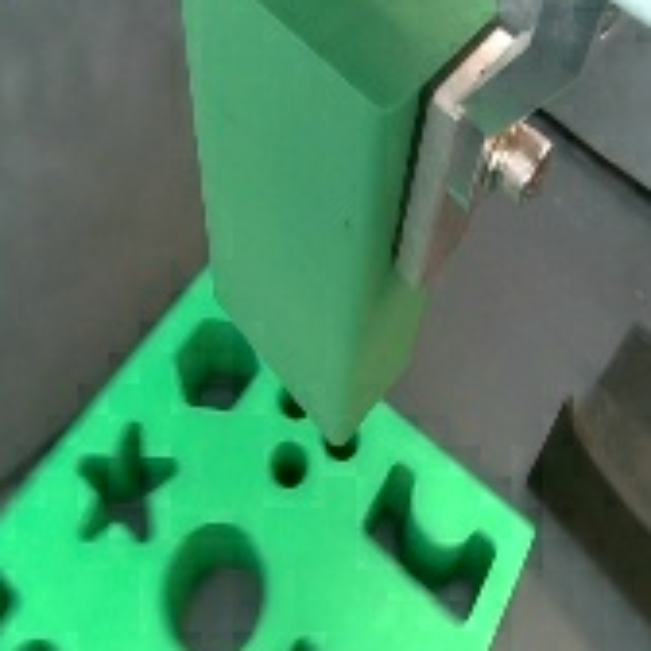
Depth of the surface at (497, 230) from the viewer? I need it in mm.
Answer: 491mm
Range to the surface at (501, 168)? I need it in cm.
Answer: 10.9cm
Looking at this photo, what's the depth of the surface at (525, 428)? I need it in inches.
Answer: 16.4in
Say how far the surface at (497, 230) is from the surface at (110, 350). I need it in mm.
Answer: 304mm
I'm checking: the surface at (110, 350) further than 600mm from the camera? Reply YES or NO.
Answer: NO
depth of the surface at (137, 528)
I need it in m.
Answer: 0.369m
